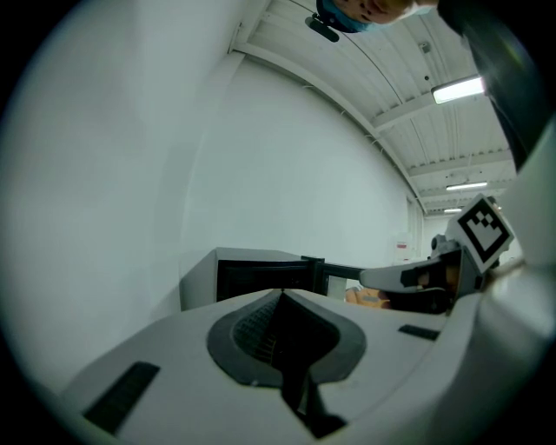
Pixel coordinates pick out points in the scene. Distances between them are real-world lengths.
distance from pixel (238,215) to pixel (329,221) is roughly 73.5 cm
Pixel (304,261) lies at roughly 51.8 cm from the camera.
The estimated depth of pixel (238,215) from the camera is 70.4 cm.
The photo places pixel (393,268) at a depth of 13.0 cm.
